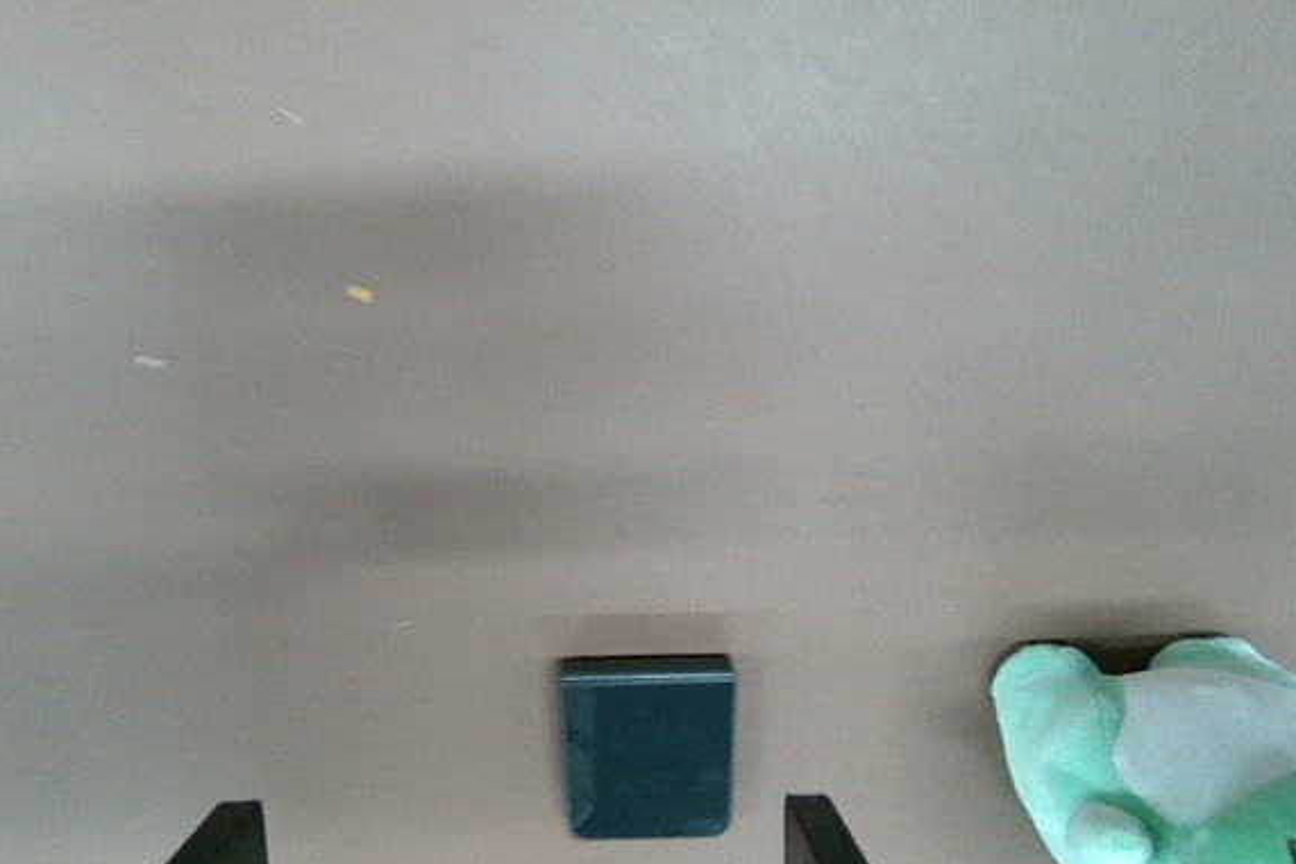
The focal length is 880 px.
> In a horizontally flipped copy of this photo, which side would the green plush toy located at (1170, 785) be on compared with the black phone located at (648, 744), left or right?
left
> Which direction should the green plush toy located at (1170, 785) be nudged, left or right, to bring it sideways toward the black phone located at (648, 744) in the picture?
left
